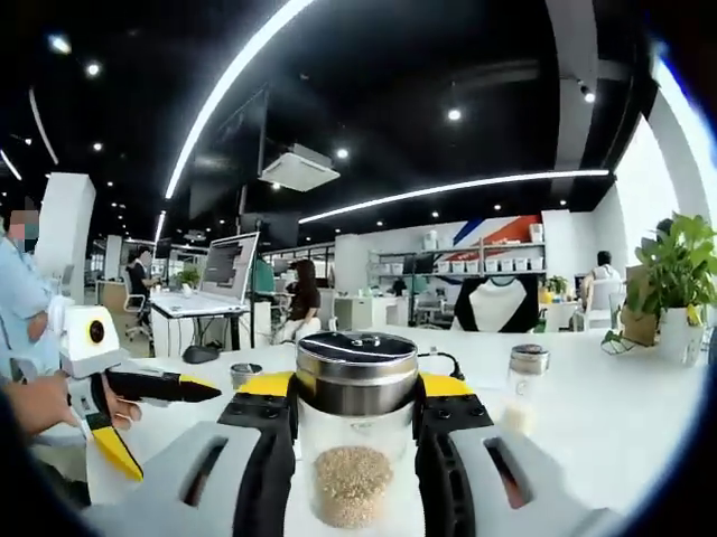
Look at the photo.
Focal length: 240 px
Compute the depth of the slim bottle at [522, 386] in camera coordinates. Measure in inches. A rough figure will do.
8
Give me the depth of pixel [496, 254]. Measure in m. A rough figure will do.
4.32
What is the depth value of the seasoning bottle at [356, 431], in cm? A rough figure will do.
8
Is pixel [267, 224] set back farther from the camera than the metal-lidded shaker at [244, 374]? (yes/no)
yes
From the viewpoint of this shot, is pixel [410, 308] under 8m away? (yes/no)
yes
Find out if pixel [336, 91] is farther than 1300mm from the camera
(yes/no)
yes
